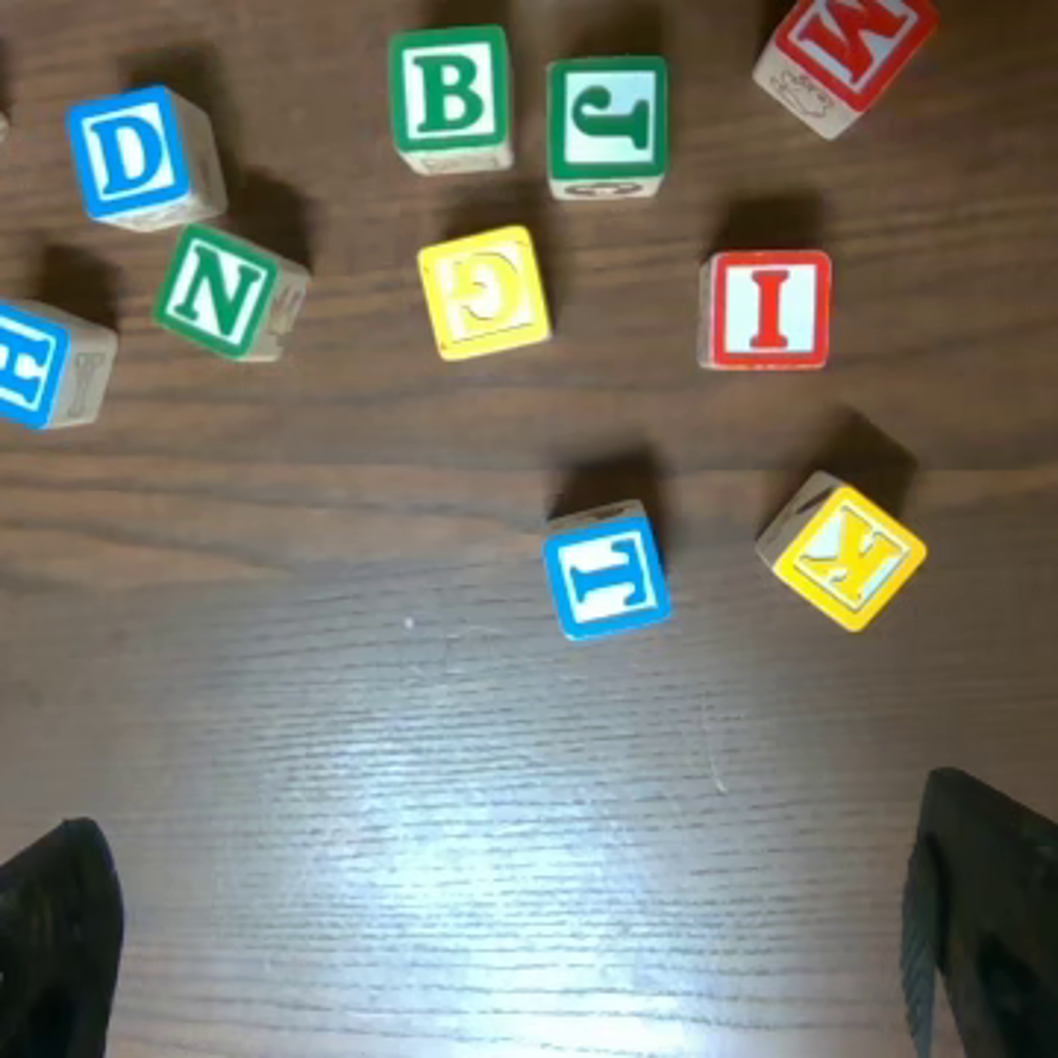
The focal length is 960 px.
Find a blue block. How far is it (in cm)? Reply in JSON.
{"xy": [601, 556], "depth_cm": 26.3}
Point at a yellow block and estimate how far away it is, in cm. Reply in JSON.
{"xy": [483, 292], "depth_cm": 25.4}
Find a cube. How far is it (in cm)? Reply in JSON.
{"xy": [836, 548], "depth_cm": 25.6}
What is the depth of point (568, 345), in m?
0.28
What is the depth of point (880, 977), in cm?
30.9
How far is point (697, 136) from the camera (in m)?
0.27
